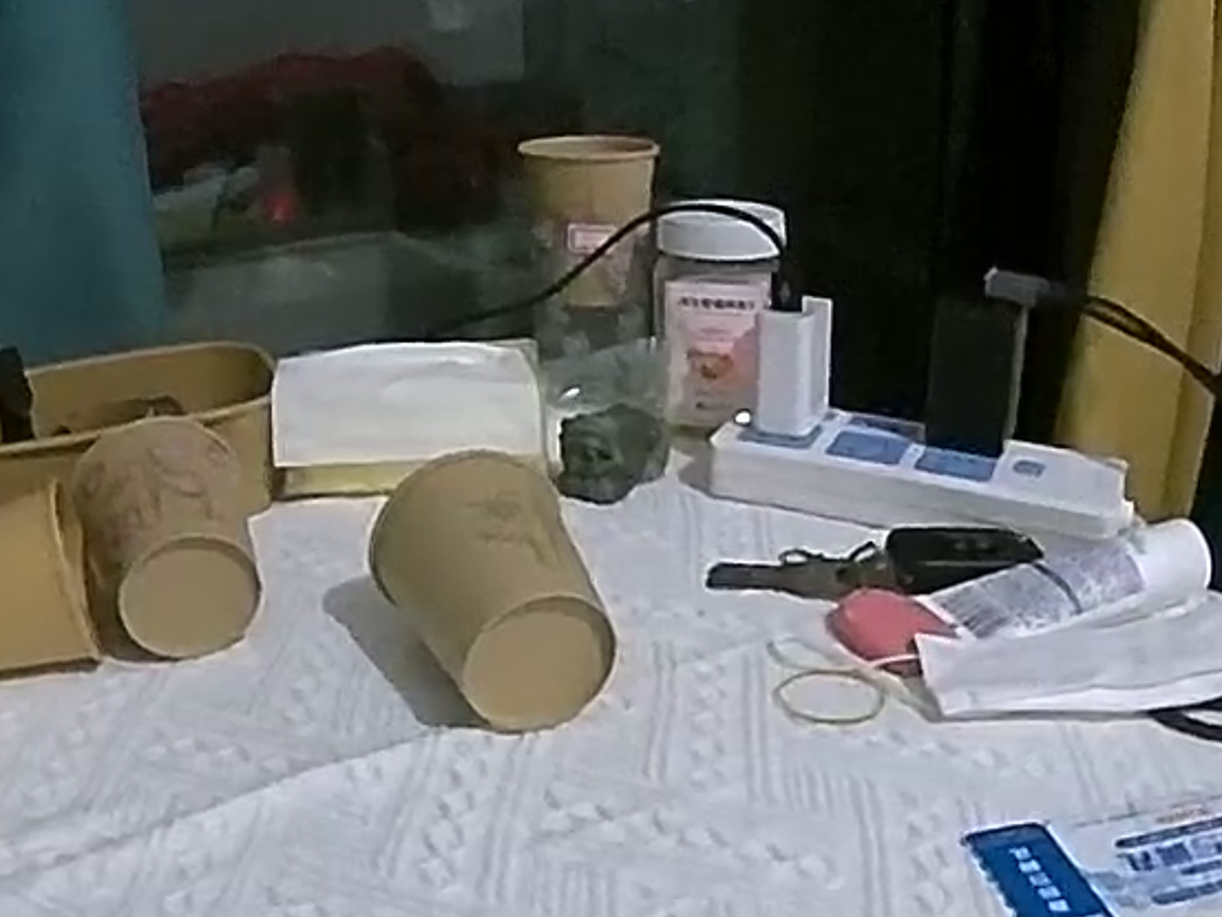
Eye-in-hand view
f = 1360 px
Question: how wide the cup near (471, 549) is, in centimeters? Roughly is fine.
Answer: roughly 6 cm

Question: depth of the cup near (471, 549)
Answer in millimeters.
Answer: I'd say 450 mm.

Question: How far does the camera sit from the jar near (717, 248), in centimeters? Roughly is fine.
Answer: About 64 cm from the camera.

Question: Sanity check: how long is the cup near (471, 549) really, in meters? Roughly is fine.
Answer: It comes to about 0.10 m.

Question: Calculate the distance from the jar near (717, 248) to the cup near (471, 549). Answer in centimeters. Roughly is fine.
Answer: Around 28 cm, point to point.

